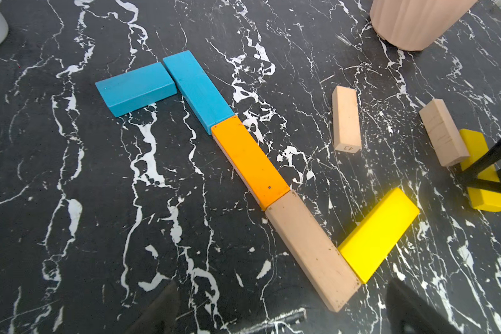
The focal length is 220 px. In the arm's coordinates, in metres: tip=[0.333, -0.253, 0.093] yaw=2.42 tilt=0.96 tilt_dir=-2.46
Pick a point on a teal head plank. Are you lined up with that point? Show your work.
Teal head plank: at (135, 88)
Going straight down, the gripper lands at: (258, 288)
Offset right in the image ≈ -0.123 m
Offset up in the image ≈ 0.155 m
Image right, in the arm's axes = (cos(yaw), sin(yaw)) = (cos(2.42), sin(2.42)) = (-0.751, 0.661)
Image up, in the arm's axes = (-sin(yaw), cos(yaw)) = (-0.661, -0.751)
Move = offset right * image right + offset up * image up = -0.123 * (-0.751, 0.661) + 0.155 * (-0.661, -0.751) = (-0.010, -0.198) m
New position = tip + move = (0.333, -0.253) + (-0.010, -0.198) = (0.323, -0.451) m
Length of the move = sqrt((-0.010)^2 + (-0.198)^2) = 0.198 m
Lined up (within 0.02 m)? 0.198 >= 0.02, so no
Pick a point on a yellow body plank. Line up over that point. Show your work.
Yellow body plank: at (377, 235)
Going straight down, the gripper lands at: (258, 288)
Offset right in the image ≈ 0.098 m
Offset up in the image ≈ 0.037 m
Image right, in the arm's axes = (cos(yaw), sin(yaw)) = (cos(2.42), sin(2.42)) = (-0.751, 0.661)
Image up, in the arm's axes = (-sin(yaw), cos(yaw)) = (-0.661, -0.751)
Move = offset right * image right + offset up * image up = 0.098 * (-0.751, 0.661) + 0.037 * (-0.661, -0.751) = (-0.098, 0.037) m
New position = tip + move = (0.333, -0.253) + (-0.098, 0.037) = (0.235, -0.216) m
Length of the move = sqrt((-0.098)^2 + 0.037^2) = 0.105 m
Lined up to begin with (within 0.02 m)? 0.105 >= 0.02, so no
